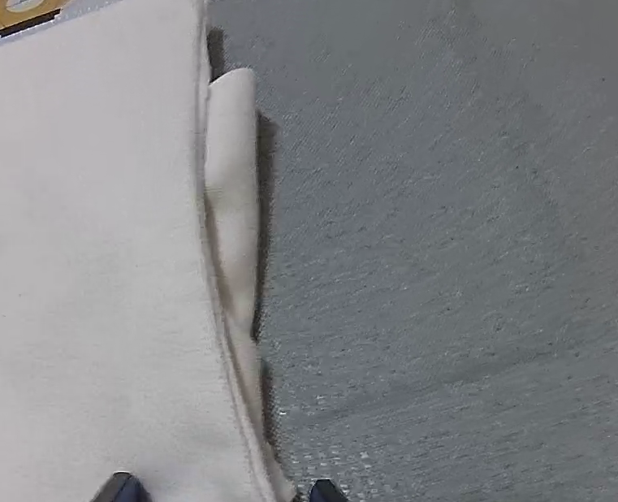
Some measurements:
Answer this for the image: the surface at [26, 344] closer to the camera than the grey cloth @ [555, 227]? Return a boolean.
true
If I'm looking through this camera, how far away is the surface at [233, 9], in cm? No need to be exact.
26 cm
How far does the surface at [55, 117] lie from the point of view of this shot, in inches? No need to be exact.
7 in
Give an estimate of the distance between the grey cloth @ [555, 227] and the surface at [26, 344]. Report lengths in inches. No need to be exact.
7 in
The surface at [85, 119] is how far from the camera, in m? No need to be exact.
0.19 m
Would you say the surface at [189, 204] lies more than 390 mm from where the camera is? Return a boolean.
false
